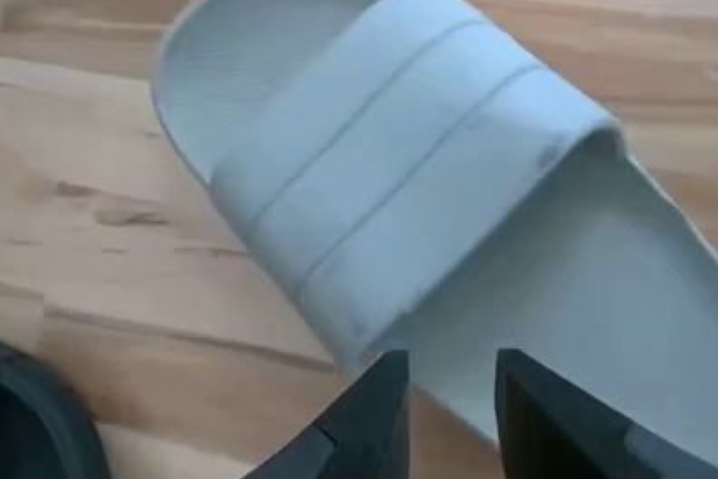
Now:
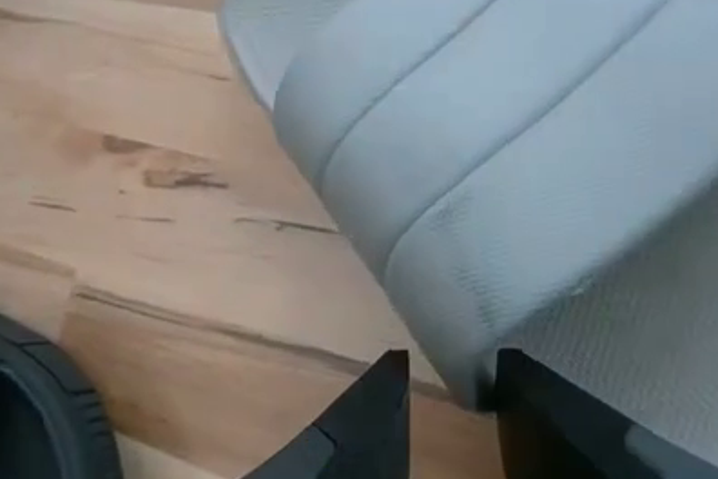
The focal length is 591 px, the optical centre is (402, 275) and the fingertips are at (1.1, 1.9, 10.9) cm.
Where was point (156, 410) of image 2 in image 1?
[124, 400]
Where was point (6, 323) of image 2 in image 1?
out of view
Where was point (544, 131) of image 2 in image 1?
[386, 210]
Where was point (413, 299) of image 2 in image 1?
[316, 318]
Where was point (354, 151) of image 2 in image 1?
[268, 221]
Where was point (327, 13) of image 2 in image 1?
[236, 110]
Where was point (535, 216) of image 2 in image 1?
[384, 264]
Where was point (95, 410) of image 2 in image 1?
[77, 406]
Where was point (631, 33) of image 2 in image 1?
[434, 149]
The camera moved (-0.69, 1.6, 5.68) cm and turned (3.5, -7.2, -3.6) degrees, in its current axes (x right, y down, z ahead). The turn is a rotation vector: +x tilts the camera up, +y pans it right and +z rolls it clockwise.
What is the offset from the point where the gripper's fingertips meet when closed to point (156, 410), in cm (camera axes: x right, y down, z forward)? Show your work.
In image 1: (124, 400)
Lens distortion: small
Without the rotation = (124, 400) rotated by (-3.5, 7.2, 3.6) degrees = (199, 416)
Parallax in x = 199 - 156 = 43 px
Pixels from centre = 199 - 402 = -203 px
Depth = (focal length * move right - pixels from centre * move ahead) / parallax = (591 * (-0.69) - (-203) * 5.68) / 43 = (-407.79 - (-1153.04)) / 43 = 745.25 / 43 = 17.3 cm
Right of the camera = (x - centre x) * depth / focal length = (156 - 402) * 17.3 / 591 = -7.2 cm
Down from the camera = (y - centre y) * depth / focal length = (410 - 275) * 17.3 / 591 = 4.0 cm
From the fingertips = (right, down, depth) - fingertips = (-7.2, 4.0, 17.3) - (1.1, 1.9, 10.9) = (-8.3, 2.1, 6.4) cm
Would the fingertips close on that exact spot? no
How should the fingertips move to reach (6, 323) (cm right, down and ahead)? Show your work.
In image 1: out of view, so can't triangulate
Depth by eye ~ 17.6 cm
Right of the camera ~ -12.0 cm
Down from the camera ~ 1.5 cm
From the fingertips = (right, down, depth) - fingertips = (-12.0, 1.5, 17.6) - (1.1, 1.9, 10.9) = (-13.1, -0.4, 6.7) cm
Would the fingertips close on that exact spot? no
